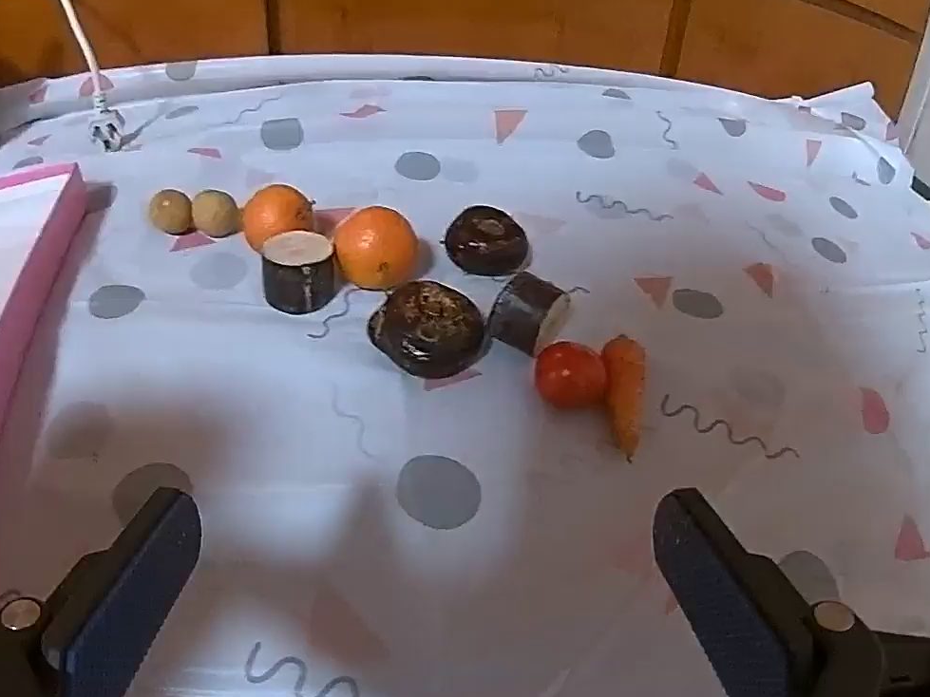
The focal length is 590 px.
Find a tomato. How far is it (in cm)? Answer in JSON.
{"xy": [569, 376], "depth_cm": 23.0}
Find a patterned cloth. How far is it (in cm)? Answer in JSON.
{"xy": [819, 324], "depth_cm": 29.0}
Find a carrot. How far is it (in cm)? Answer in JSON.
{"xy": [626, 390], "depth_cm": 23.0}
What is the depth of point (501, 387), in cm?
24.6
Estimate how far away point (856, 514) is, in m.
0.191
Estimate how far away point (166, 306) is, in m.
0.269
